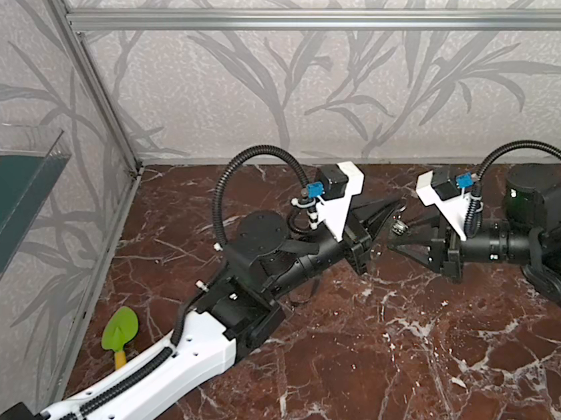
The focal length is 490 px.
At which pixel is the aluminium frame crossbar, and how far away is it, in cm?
(77, 20), 94.2 cm
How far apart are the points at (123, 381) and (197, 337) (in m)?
0.082
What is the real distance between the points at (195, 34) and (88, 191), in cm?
41.8
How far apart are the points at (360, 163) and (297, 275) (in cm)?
70.9
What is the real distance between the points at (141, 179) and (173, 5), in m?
0.450
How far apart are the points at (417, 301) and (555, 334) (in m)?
0.268
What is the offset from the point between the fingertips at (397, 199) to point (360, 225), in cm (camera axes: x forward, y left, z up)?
-4.7, 5.0, -3.2
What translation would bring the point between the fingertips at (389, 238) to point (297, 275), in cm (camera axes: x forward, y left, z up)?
-8.6, 11.8, -3.8
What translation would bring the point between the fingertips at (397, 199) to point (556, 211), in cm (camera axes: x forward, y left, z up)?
-10.0, -16.7, -1.5
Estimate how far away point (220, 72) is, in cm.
108.1
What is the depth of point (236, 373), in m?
0.898
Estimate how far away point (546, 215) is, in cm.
54.3
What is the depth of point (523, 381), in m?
0.892
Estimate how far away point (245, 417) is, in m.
0.850
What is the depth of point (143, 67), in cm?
106.2
